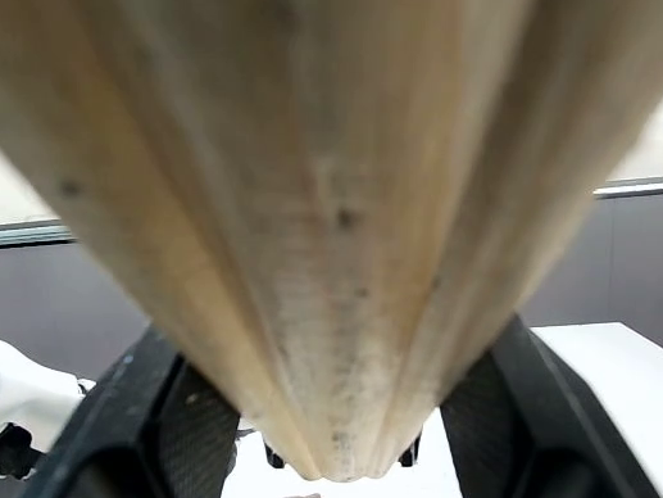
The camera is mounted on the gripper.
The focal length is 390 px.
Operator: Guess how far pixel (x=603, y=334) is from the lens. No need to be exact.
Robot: 31 inches
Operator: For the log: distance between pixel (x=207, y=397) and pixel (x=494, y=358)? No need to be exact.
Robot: 2 inches
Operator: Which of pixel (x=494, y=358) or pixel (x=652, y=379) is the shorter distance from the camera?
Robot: pixel (x=494, y=358)
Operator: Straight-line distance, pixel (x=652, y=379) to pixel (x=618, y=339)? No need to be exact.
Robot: 6 inches
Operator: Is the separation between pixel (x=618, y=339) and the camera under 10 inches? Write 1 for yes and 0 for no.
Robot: 0
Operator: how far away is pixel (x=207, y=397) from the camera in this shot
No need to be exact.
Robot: 3 inches
